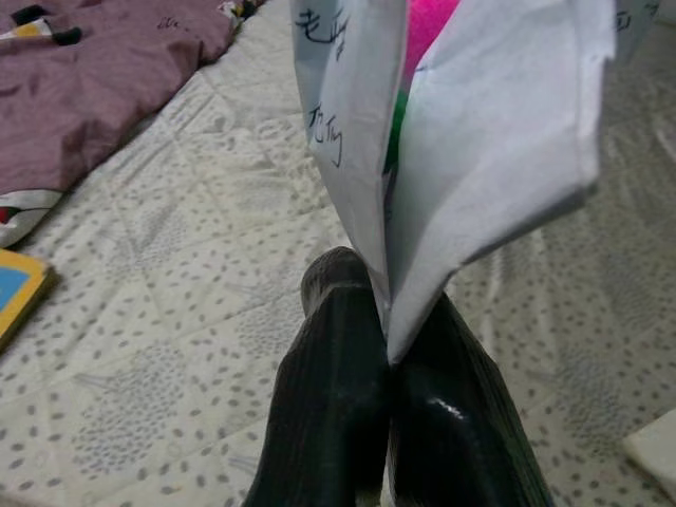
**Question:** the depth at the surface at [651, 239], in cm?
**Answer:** 56.0 centimetres.

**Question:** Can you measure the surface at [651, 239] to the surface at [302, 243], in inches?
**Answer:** 17.9 inches.

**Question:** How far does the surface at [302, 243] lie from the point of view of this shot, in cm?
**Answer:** 47.4 centimetres.

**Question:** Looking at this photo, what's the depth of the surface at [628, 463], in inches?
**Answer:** 14.3 inches.

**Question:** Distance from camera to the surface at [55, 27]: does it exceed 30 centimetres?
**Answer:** Yes.

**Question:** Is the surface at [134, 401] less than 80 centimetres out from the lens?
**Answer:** Yes.

